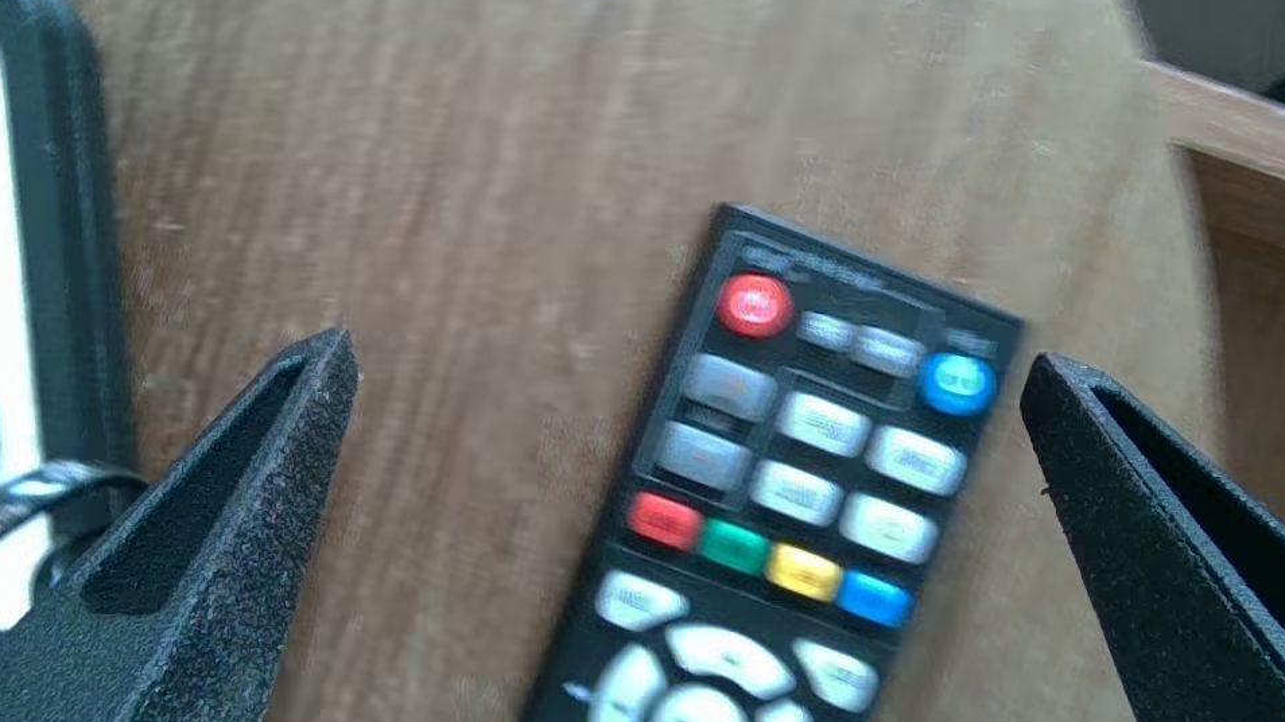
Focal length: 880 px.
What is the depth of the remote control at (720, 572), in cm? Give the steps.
Actual size ≈ 5.1 cm
Edge pixels: (597, 524), (899, 642)
Size in the image = sqrt((899 - 597)^2 + (642 - 524)^2) = 324 px
Distance from the camera = focal length * actual size / size in the image = 880 * 5.1 / 324 = 13.9 cm
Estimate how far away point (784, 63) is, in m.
0.143
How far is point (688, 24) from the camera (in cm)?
14.3
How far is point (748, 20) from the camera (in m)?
0.142
